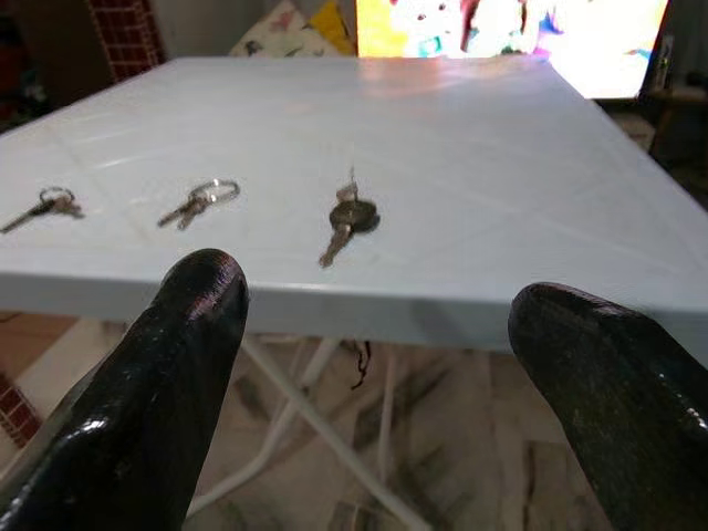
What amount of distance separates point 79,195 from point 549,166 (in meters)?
0.435

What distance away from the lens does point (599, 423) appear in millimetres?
75

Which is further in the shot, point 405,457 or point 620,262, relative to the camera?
point 405,457

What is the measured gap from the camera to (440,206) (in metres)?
0.356

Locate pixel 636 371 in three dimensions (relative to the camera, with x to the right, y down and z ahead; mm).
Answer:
(42, 16, 67)

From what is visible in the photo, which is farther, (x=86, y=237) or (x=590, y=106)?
(x=590, y=106)

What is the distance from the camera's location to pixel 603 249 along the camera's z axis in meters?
0.296

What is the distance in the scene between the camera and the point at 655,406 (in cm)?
6.3

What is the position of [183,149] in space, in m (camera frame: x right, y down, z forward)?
(-0.193, -0.127, 0.500)

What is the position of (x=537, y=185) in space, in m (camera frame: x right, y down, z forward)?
(0.152, -0.066, 0.379)

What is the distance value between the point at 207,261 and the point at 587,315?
0.246ft

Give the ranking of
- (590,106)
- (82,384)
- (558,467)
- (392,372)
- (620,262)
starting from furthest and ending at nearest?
1. (392,372)
2. (558,467)
3. (590,106)
4. (620,262)
5. (82,384)

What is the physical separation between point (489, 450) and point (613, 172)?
28.31 inches

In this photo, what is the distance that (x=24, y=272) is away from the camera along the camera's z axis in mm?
322

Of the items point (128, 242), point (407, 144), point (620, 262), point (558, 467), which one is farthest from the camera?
point (558, 467)

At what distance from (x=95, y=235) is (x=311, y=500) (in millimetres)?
714

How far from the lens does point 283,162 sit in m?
0.452

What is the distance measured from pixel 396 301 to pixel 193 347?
0.208 metres

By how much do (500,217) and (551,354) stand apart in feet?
0.863

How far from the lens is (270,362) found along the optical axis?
0.603 metres

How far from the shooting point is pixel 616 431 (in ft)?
0.232

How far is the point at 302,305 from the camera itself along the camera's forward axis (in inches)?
11.36

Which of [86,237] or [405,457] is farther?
[405,457]
